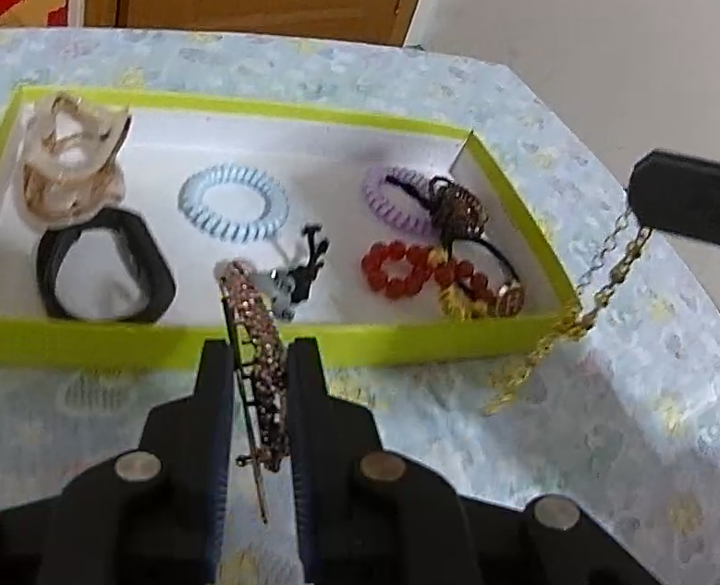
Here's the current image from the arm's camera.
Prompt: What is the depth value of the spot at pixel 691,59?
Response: About 98.7 cm from the camera.

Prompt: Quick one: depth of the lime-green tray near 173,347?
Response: It's roughly 19.8 cm from the lens.

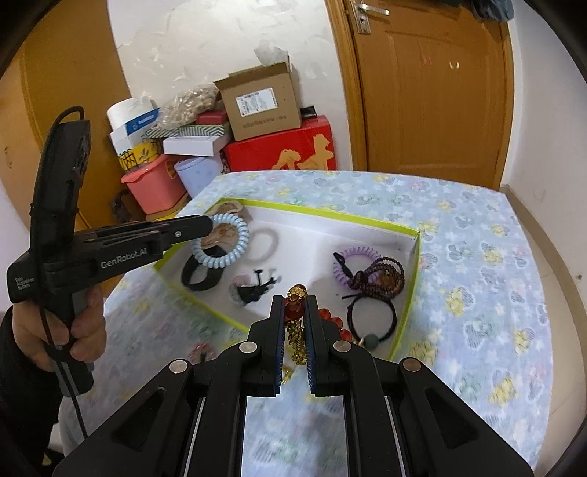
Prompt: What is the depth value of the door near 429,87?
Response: About 61.1 cm from the camera.

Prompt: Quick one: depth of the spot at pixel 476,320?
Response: It's roughly 14.8 cm from the lens.

